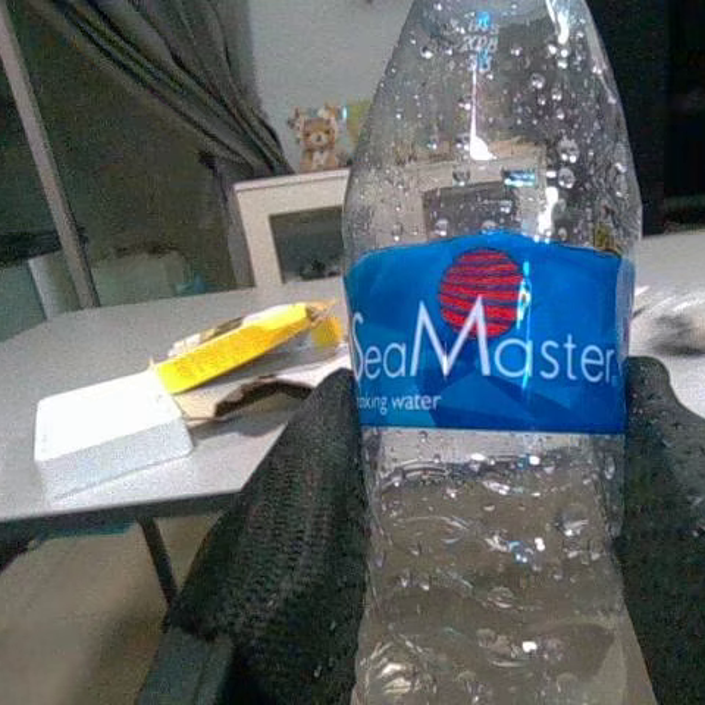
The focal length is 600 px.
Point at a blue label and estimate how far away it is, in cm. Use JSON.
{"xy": [495, 331], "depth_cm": 7.8}
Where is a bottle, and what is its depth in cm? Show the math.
Pixel: (492, 206)
Edges: (353, 352), (626, 352)
Apparent size = 626 - 353 = 273 px
Physical size ≈ 4.0 cm
Distance from the camera = focal length × physical size / apparent size = 600 × 4.0 / 273 = 8.8 cm
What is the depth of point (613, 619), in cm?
8.4
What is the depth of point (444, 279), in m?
0.080
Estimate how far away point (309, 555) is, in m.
0.061
